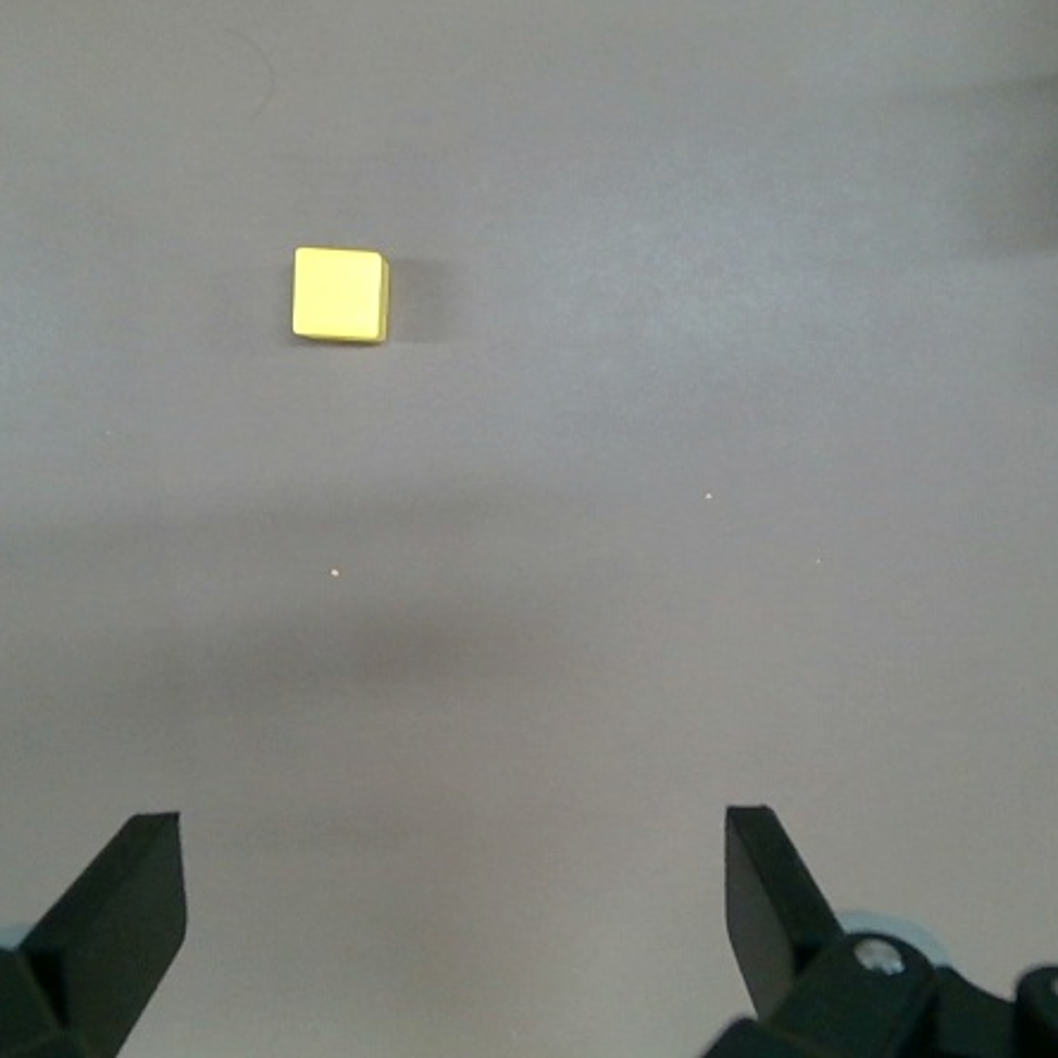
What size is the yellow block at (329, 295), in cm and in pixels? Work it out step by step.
True size ~ 5.4 cm
Edges: (294, 295), (387, 295)
Size in the image = 387 - 294 = 93 px
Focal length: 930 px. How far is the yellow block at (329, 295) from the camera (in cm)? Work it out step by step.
Distance from the camera = focal length * true size / size in the image = 930 * 5.4 / 93 = 54.0 cm
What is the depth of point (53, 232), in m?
0.583
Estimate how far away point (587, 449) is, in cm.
58.7
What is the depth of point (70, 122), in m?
0.574
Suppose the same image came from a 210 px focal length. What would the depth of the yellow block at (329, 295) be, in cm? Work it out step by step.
Distance from the camera = focal length * true size / size in the image = 210 * 5.4 / 93 = 12.2 cm
